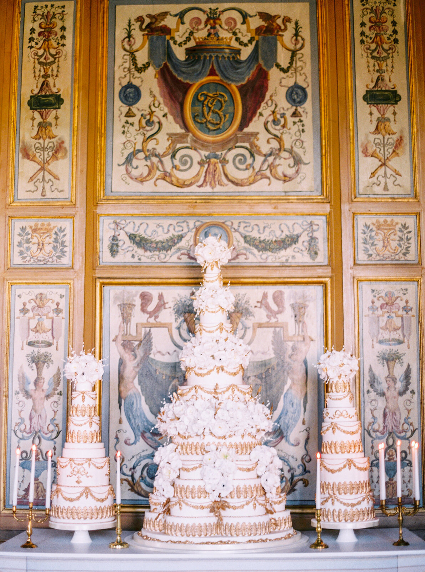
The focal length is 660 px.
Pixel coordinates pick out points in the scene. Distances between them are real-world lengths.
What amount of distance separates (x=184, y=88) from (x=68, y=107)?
1.08 meters

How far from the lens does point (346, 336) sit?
5750 millimetres

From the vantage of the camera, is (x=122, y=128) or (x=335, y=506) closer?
(x=335, y=506)

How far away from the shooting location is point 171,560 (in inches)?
173

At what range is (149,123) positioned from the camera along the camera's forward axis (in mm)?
6113

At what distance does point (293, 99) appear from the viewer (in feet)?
20.1

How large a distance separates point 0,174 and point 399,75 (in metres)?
3.78

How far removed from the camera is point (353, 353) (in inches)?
226

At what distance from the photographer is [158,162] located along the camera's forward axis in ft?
19.9

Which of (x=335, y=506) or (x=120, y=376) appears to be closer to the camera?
(x=335, y=506)

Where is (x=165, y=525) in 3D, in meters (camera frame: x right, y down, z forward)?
(-0.33, 1.67, 4.65)

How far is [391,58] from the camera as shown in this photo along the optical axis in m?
6.15

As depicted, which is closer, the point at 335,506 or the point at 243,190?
the point at 335,506

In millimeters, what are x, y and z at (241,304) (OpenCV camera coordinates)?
(253, 158, 5844)

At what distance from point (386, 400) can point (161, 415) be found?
1.98m

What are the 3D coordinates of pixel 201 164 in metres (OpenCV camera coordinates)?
(-0.10, -1.10, 6.04)

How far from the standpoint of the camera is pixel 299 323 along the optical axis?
19.0 feet

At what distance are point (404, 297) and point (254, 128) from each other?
203 cm

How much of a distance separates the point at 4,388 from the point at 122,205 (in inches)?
75.0

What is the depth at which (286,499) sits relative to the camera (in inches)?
211

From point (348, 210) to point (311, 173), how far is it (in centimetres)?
48
